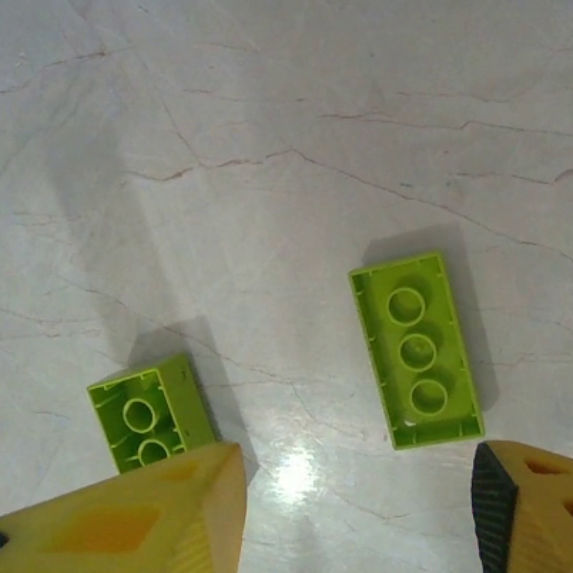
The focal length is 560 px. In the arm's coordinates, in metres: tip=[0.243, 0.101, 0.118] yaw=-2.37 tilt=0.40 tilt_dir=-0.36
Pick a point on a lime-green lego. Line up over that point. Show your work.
Lime-green lego: at (404, 298)
Spot straight below the gripper: (410, 337)
Offset right in the picture ≈ -0.003 m
Offset up in the picture ≈ 0.013 m
Picture right, in the arm's axes = (cos(yaw), sin(yaw)) = (cos(-2.37), sin(-2.37)) = (-0.717, -0.697)
Picture up, in the arm's axes = (-sin(yaw), cos(yaw)) = (0.697, -0.717)
Move = offset right × picture right + offset up × picture up = -0.003 × (-0.717, -0.697) + 0.013 × (0.697, -0.717) = (0.011, -0.007) m
Target = tip + move = (0.243, 0.101) + (0.011, -0.007) = (0.254, 0.094) m
Distance to move = √(0.011² + (-0.007)²) = 0.013 m
Already lined up (within 0.02 m)? 0.013 < 0.02, so yes
